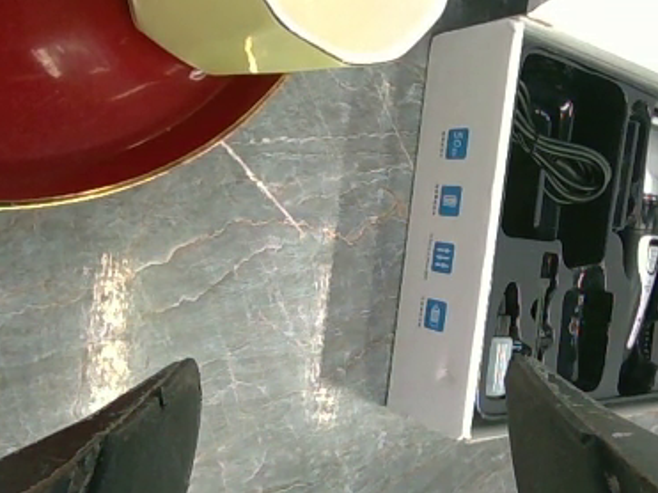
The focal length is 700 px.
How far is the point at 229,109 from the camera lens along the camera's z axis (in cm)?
29.1

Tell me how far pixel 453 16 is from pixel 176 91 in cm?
17.3

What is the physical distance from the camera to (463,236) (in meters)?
0.345

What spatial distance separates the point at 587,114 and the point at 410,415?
0.206m

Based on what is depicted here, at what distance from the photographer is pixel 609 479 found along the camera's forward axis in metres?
0.084

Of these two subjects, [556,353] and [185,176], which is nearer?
[185,176]

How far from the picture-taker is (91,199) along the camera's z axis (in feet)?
0.931

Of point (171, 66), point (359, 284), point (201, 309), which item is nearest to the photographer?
point (171, 66)

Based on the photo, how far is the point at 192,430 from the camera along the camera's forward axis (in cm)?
14.0

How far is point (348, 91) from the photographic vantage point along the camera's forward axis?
1.148 ft

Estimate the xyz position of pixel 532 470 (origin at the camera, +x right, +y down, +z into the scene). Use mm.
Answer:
(36, 40, 120)

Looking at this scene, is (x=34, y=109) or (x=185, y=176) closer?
(x=34, y=109)

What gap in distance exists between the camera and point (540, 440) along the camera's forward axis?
0.379ft

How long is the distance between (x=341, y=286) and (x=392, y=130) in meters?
0.087

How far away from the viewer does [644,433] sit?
92mm

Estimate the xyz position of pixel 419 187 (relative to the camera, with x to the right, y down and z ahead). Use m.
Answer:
(0.049, -0.032, 0.375)

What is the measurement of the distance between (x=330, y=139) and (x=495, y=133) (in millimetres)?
80

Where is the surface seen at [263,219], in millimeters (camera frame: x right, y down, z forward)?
(-31, -13, 330)

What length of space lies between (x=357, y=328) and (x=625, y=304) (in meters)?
0.178

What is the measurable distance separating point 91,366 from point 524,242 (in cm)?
21.8

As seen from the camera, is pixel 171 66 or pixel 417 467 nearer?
pixel 171 66

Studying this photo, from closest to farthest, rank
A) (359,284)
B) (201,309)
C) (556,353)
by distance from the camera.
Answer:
(201,309), (359,284), (556,353)

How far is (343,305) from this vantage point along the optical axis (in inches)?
14.25
